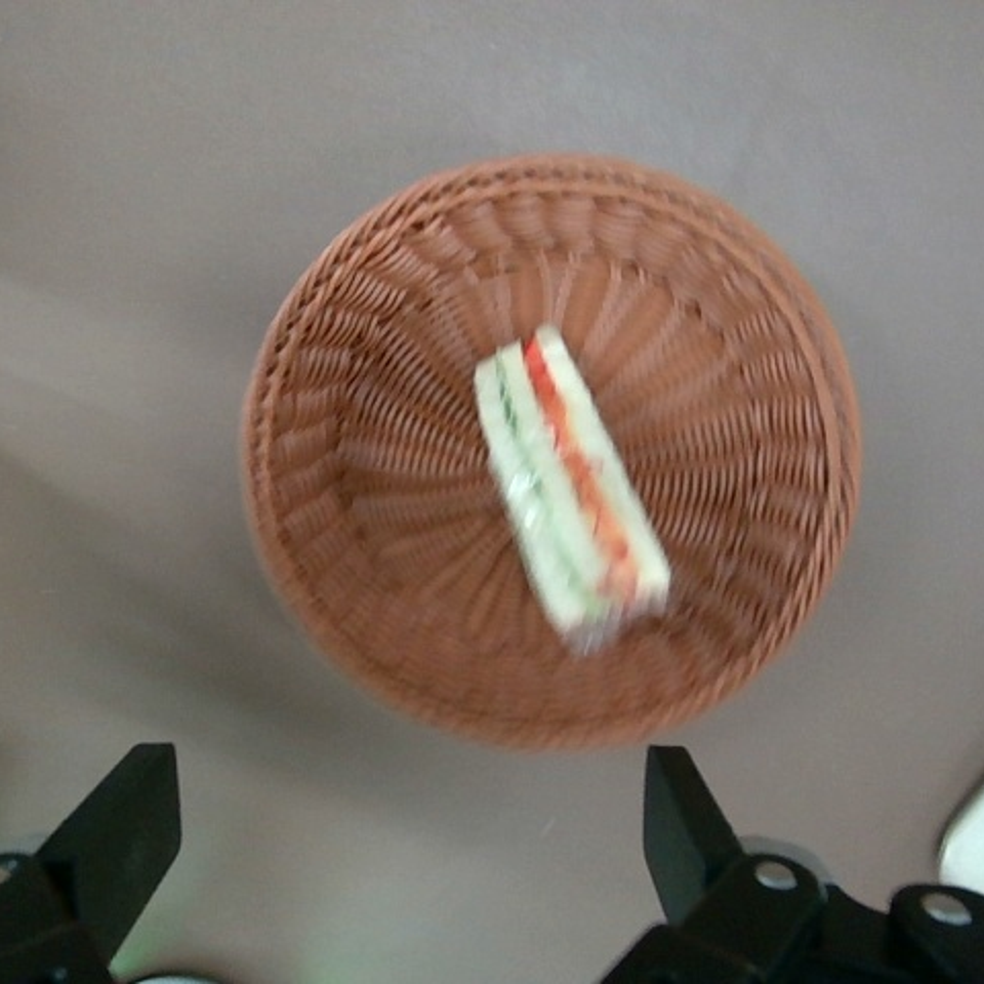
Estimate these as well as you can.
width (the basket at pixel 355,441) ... 11.4 in
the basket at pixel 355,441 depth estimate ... 16.9 in
